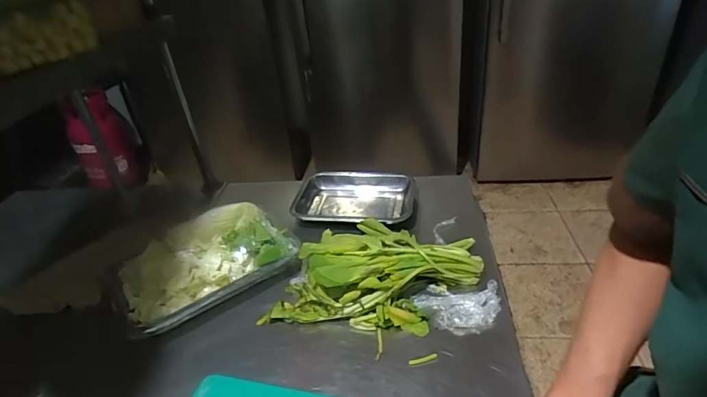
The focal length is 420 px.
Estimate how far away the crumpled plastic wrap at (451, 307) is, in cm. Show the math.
Opposite edges: (413, 303), (499, 296)
Actual size: about 13.9 cm
Size in the image = sqrt((499 - 413)^2 + (303 - 296)^2) = 86 px
Depth = focal length * actual size / size in the image = 420 * 13.9 / 86 = 67.9 cm
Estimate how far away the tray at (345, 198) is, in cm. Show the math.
Opposite edges: (295, 196), (415, 200)
Actual size: about 26.1 cm
Size in the image = sqrt((415 - 295)^2 + (200 - 196)^2) = 120 px
Depth = focal length * actual size / size in the image = 420 * 26.1 / 120 = 91.3 cm
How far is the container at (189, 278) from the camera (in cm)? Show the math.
Opposite edges: (126, 329), (297, 238)
Actual size: about 34.1 cm
Size in the image = sqrt((297 - 126)^2 + (329 - 238)^2) = 194 px
Depth = focal length * actual size / size in the image = 420 * 34.1 / 194 = 73.8 cm
